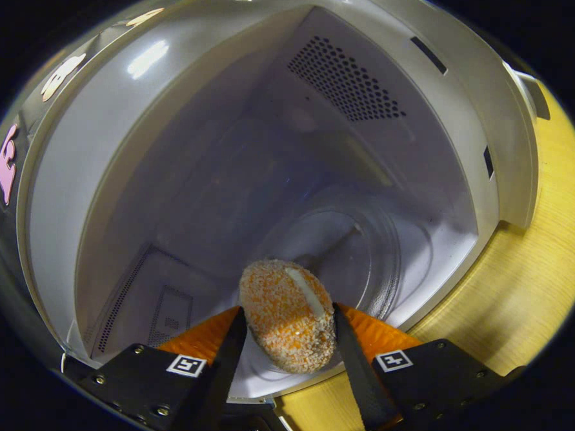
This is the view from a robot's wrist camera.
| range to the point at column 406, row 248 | 144 millimetres. |
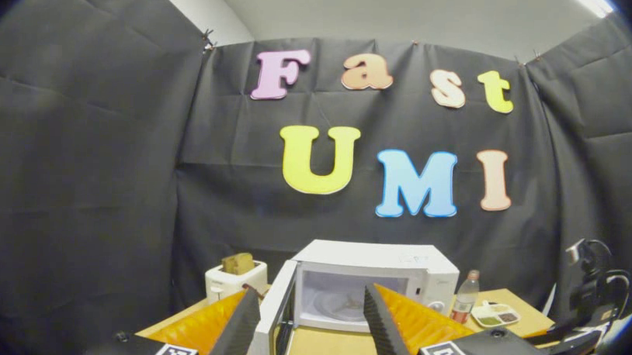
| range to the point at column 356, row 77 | 1185 millimetres. |
